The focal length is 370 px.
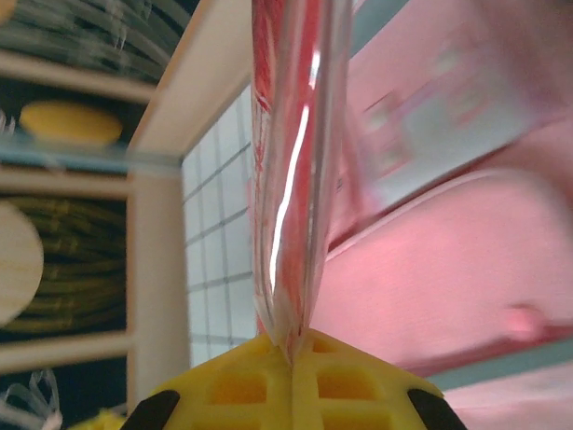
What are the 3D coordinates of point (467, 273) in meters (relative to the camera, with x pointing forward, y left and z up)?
(0.196, -0.096, -0.031)

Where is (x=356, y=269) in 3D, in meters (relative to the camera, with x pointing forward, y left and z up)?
(0.269, -0.051, -0.039)

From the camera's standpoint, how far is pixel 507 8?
20.1 cm

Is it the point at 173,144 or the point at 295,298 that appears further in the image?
the point at 173,144

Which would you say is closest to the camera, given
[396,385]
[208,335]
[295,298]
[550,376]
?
[396,385]

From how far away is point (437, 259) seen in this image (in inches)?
8.38

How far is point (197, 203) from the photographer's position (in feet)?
2.515

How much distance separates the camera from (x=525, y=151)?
0.183 metres

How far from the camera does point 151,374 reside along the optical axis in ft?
2.578

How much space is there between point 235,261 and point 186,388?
550mm

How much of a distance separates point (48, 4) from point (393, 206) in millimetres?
499

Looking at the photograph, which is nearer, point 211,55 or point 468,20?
point 468,20

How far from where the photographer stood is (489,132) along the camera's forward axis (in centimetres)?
19.8

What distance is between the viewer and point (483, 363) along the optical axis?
0.616 ft

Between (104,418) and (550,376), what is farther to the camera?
(104,418)

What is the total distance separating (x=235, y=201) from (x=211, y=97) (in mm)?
212

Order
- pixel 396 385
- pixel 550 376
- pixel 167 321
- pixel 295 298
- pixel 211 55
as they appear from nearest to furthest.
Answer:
1. pixel 396 385
2. pixel 295 298
3. pixel 550 376
4. pixel 211 55
5. pixel 167 321

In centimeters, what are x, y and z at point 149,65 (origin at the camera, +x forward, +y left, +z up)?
(58.5, 22.0, 23.9)

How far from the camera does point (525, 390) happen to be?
17.0 cm

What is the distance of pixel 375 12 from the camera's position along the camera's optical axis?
0.931 feet

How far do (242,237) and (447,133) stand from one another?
1.356 feet

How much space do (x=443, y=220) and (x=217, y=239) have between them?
0.509 metres

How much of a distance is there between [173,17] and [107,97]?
0.242 meters
